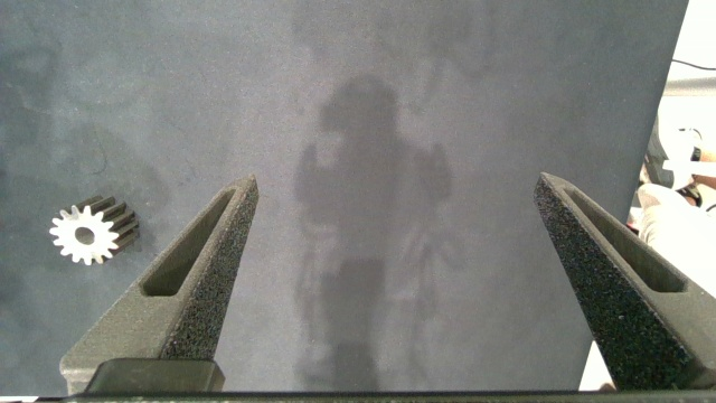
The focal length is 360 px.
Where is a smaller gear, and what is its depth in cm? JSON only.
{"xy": [95, 230], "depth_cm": 28.3}
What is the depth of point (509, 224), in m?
0.330
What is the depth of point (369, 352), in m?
0.362
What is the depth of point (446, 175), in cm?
31.5
